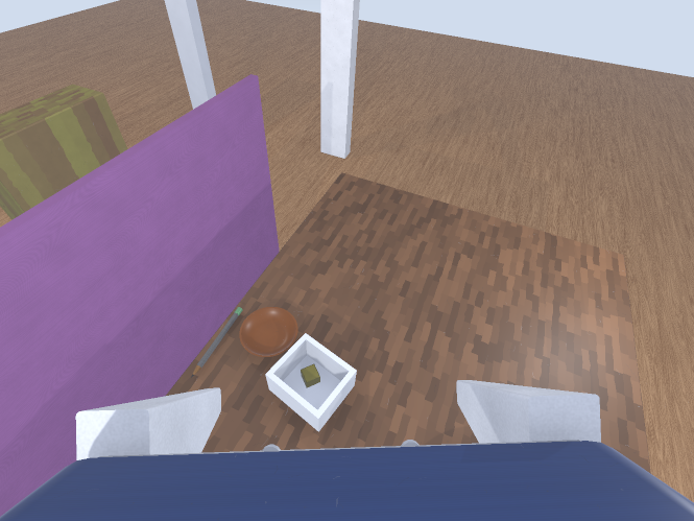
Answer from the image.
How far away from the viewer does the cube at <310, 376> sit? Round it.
55 centimetres
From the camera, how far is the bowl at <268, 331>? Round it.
62 centimetres
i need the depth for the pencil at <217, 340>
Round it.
59 centimetres
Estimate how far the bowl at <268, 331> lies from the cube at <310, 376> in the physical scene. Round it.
12 centimetres
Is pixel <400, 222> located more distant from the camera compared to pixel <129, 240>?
Yes
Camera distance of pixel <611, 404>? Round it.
57 centimetres
